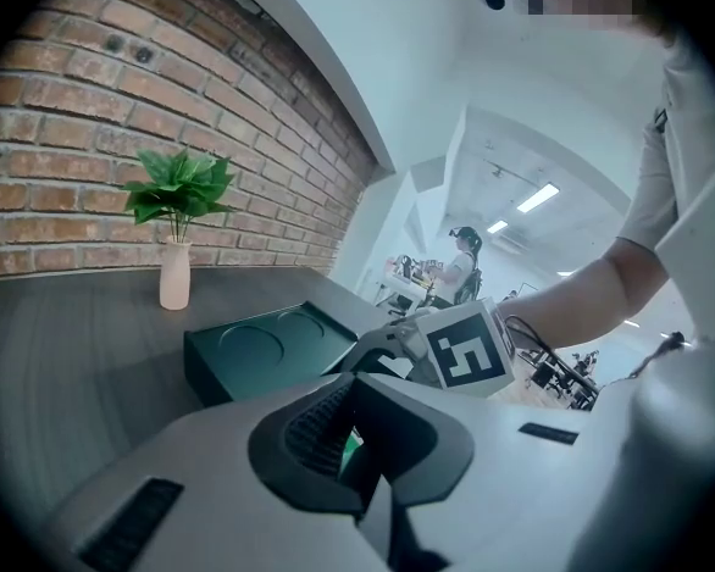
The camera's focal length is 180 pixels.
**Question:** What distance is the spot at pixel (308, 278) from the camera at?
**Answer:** 0.768 meters or so.

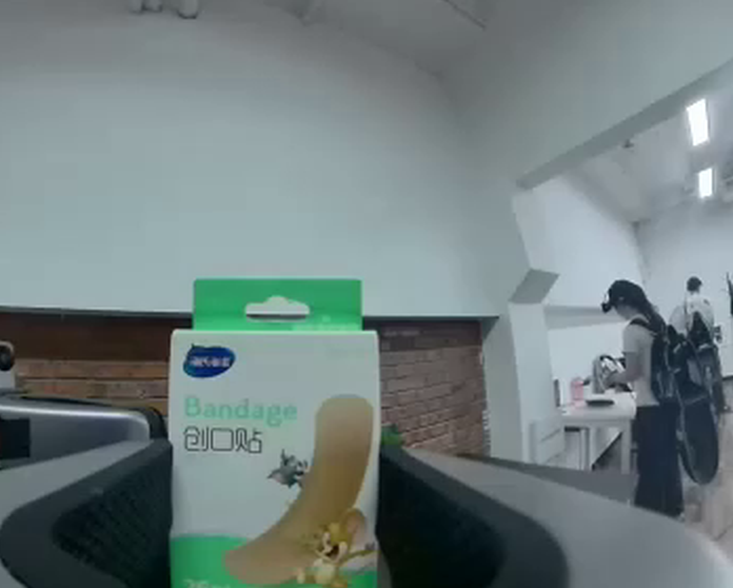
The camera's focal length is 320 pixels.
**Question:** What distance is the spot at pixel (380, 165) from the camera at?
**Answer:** 1.461 meters or so.

